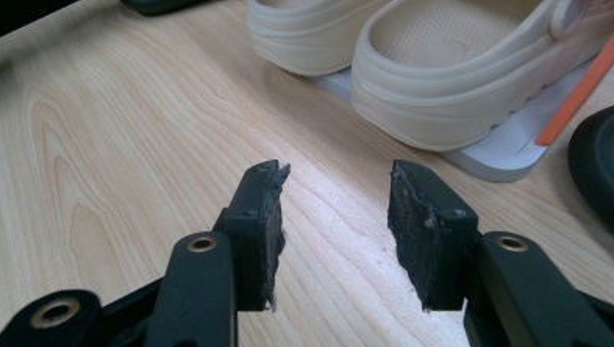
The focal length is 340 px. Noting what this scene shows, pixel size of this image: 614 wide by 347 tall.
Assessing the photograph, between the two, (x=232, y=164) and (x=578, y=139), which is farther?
(x=232, y=164)

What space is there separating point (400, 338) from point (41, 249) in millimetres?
223

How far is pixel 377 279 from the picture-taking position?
172mm

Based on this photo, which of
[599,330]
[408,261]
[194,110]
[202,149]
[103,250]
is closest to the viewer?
[599,330]

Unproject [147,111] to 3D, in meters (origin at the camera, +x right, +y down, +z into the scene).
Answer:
(-0.130, -0.051, 0.277)

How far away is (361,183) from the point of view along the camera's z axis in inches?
8.09

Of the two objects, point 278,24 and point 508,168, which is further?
point 278,24

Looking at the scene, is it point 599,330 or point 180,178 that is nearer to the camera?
point 599,330

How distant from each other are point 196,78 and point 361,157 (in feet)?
0.544

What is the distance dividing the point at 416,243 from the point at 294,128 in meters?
0.165

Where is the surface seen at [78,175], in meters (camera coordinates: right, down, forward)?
(-0.168, 0.002, 0.249)

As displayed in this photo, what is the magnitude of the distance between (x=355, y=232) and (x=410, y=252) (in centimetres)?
9.8

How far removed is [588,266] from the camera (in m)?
0.159

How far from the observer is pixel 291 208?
0.203 m

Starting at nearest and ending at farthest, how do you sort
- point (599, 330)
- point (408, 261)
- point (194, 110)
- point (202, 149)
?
point (599, 330) → point (408, 261) → point (202, 149) → point (194, 110)

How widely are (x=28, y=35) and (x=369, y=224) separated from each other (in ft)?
1.480

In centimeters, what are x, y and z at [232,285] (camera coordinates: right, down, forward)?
(-1.3, 2.0, 6.0)

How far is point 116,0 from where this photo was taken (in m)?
0.405

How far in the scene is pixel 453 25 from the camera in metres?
0.210

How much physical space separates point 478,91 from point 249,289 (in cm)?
14.3

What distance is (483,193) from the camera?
0.620 feet

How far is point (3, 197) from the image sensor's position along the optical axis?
0.816 ft

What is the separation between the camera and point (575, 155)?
0.175 meters
